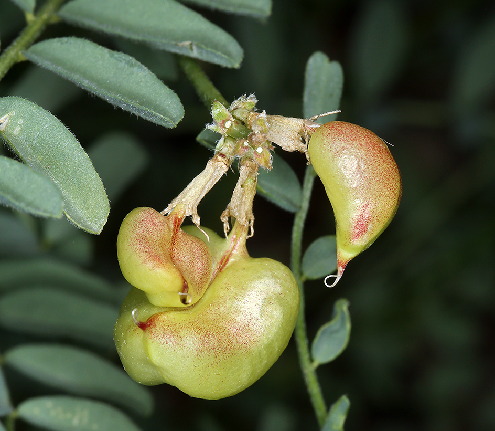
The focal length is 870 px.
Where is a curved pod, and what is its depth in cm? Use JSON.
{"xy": [213, 327], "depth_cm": 8.1}
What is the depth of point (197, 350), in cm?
8.0
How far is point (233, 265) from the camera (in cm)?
8.7
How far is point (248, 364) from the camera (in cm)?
8.2
